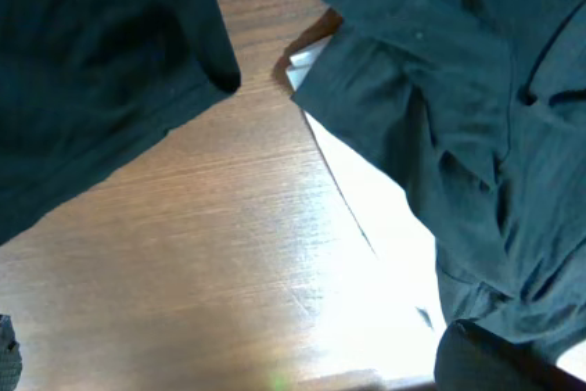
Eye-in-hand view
[INFO] lateral gap from the fingertips to the grey garment @ 491,78 (inches; use signs: + is right): 5.7
[INFO] the grey garment @ 491,78 forward separation from the fingertips along the tool axis (inches): 6.9
